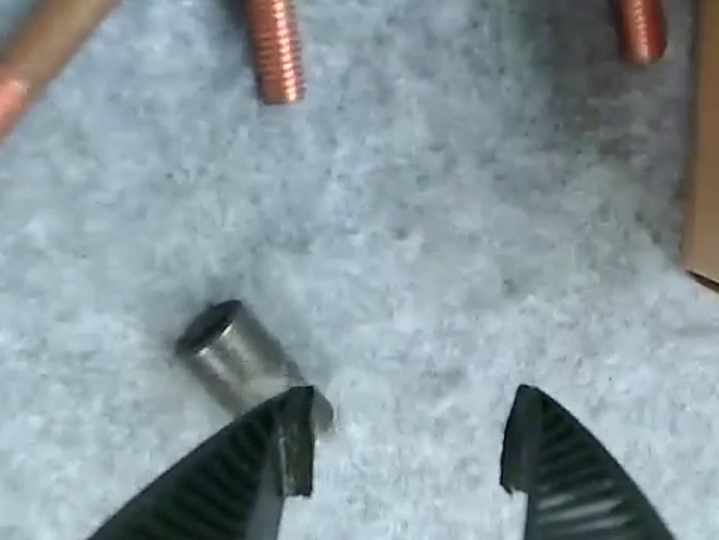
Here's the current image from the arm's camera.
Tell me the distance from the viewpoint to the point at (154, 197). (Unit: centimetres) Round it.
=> 14cm
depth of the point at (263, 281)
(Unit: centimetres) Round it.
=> 15cm
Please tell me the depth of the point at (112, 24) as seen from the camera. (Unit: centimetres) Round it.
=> 12cm
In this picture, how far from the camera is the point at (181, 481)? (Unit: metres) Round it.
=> 0.10m
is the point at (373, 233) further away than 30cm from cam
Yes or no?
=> no
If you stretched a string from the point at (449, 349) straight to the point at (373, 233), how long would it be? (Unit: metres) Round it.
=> 0.04m
